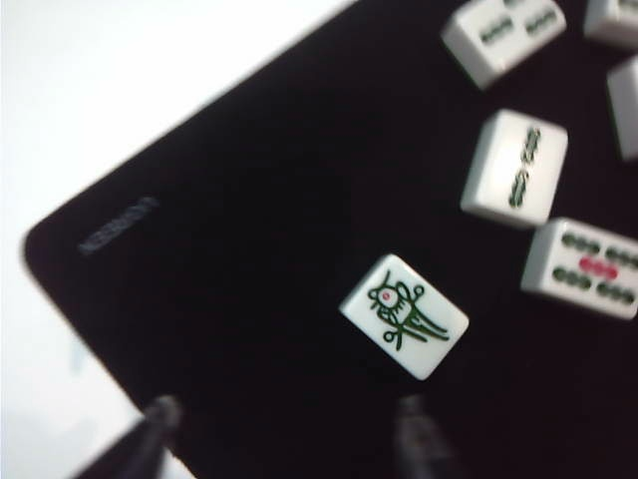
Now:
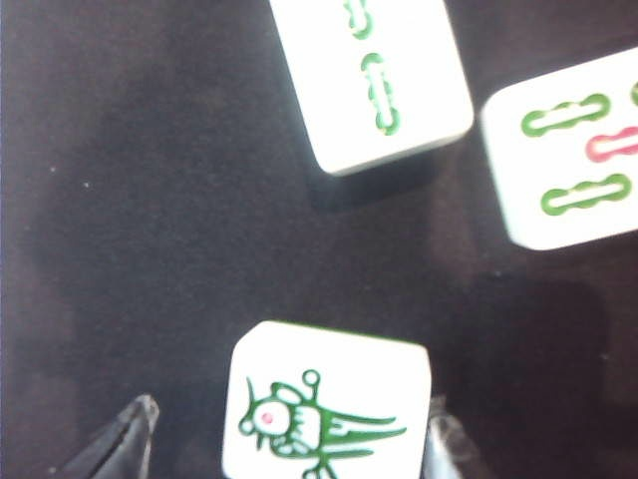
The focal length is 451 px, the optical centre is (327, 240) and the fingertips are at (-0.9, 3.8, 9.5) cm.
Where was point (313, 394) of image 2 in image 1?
[415, 298]
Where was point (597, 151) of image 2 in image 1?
[584, 265]
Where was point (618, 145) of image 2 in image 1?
[593, 268]
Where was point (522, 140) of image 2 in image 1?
[560, 242]
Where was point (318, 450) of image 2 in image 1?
[401, 325]
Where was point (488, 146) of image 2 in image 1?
[538, 240]
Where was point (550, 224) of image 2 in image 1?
[553, 283]
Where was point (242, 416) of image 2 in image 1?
[374, 288]
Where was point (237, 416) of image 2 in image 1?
[372, 286]
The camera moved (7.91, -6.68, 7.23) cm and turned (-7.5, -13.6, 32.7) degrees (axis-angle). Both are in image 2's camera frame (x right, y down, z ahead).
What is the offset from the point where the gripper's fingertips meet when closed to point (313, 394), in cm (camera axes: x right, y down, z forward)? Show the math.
In image 1: (415, 298)
Lens distortion: small
Corrected for the turn = (415, 298) rotated by (7.5, 13.6, -32.7) degrees = (530, 151)
Shift in y = 151 - 394 = -243 px
Pixels from centre = 151 - 240 = -89 px
Depth = (focal length · move down - pixels from centre · move ahead) / shift = (451 · (-6.68) - (-89) · 7.23) / (-243) = (-3012.68 - (-643.47)) / (-243) = -2369.21 / (-243) = 9.7 cm
Right of the camera = (x - centre x) · depth / focal length = (313 - 327) · 9.7 / 451 = -0.3 cm
Down from the camera = (y - centre y) · depth / focal length = (394 - 240) · 9.7 / 451 = 3.3 cm
From the fingertips = (right, down, depth) - fingertips = (-0.3, 3.3, 9.7) - (-0.9, 3.8, 9.5) = (0.6, -0.5, 0.2) cm
Would closing now pinch that exact spot? yes
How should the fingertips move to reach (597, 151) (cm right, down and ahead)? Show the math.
In image 1: (584, 265)
Lens distortion: small
Corrected for the turn = (584, 265) rotated by (7.5, 13.6, -32.7) degrees = (701, 0)
Shift in y = 0 - 151 = -151 px
Pixels from centre = 0 - 240 = -240 px
Depth = (focal length · move down - pixels from centre · move ahead) / shift = (451 · (-6.68) - (-240) · 7.23) / (-151) = (-3012.68 - (-1735.2)) / (-151) = -1277.48 / (-151) = 8.5 cm
Right of the camera = (x - centre x) · depth / focal length = (597 - 327) · 8.5 / 451 = 5.1 cm
Down from the camera = (y - centre y) · depth / focal length = (151 - 240) · 8.5 / 451 = -1.7 cm
From the fingertips = (right, down, depth) - fingertips = (5.1, -1.7, 8.5) - (-0.9, 3.8, 9.5) = (6.0, -5.5, -1.0) cm
Would closing now pinch that exact spot? no
